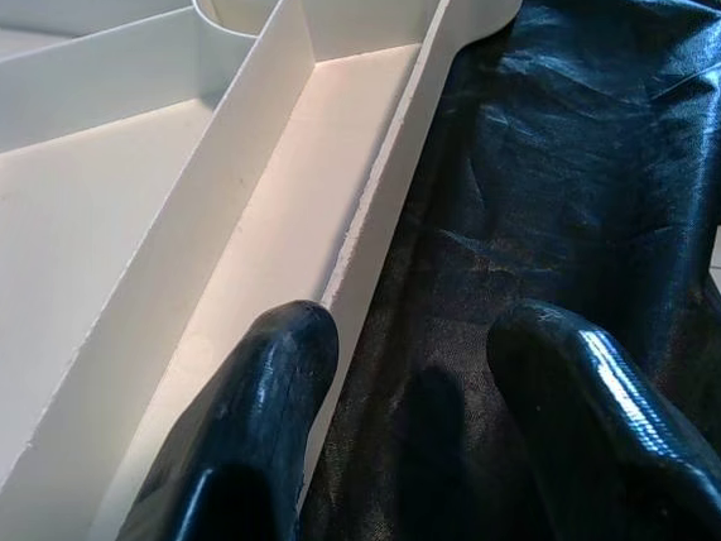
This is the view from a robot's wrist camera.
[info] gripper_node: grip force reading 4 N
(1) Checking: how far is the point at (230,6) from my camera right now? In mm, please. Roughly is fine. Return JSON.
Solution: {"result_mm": 198}
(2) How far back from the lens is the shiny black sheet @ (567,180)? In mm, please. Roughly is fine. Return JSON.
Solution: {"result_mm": 155}
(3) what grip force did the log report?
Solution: the log reported a grip force of 4 N.
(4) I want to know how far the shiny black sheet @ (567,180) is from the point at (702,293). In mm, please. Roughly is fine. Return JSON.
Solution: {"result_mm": 49}
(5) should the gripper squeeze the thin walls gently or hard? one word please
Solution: gently
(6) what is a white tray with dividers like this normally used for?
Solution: it's normally used for keeping small items sorted and in one place.
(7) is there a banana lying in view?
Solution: no, there's no banana in view.
